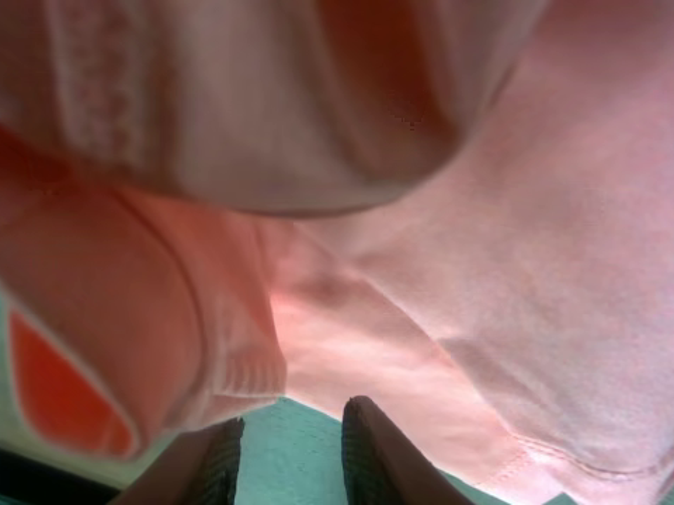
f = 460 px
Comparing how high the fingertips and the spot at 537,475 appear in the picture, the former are higher.
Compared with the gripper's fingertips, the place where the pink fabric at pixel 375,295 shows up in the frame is higher.
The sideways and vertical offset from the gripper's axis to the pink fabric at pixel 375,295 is 1.9 cm right and 2.2 cm up.
